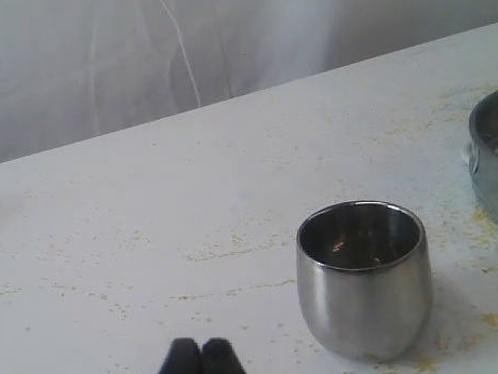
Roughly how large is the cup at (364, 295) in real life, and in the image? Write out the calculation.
True size ≈ 9.1 cm
Edge pixels: (364, 201), (364, 360)
Apparent size = 360 - 201 = 159 px
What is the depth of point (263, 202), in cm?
48.0
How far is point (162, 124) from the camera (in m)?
0.703
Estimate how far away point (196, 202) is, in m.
0.508
